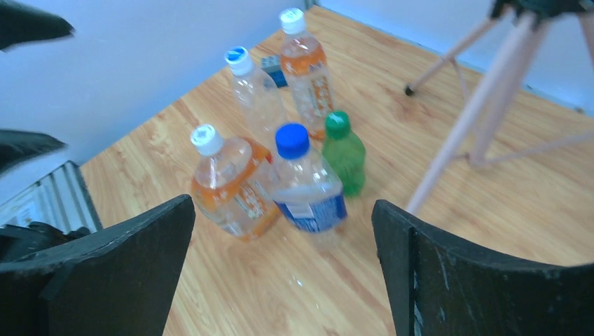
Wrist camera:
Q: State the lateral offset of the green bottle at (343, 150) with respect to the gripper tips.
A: 6.7 cm to the right.
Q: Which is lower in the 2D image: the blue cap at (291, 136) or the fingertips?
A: In the 2D image, the fingertips appear lower than the blue cap at (291, 136).
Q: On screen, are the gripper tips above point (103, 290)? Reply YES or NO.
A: YES.
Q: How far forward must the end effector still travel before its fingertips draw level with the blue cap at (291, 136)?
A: 10.7 cm in the pointing direction.
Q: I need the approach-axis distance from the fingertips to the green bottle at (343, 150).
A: That'd be 17.5 cm.
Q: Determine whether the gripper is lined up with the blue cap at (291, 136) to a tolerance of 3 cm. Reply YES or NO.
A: NO
